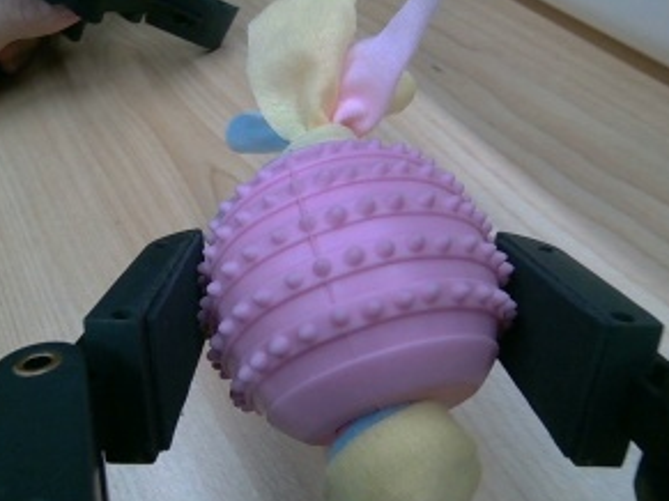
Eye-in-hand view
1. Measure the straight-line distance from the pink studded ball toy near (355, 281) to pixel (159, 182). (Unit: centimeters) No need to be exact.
15 centimeters
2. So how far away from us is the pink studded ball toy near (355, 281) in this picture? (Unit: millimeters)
77 millimeters
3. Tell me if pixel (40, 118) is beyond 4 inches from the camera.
yes
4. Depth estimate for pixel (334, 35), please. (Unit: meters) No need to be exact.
0.11 meters
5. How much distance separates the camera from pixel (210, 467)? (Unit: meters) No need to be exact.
0.14 meters
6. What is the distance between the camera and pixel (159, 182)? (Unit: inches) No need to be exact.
8 inches
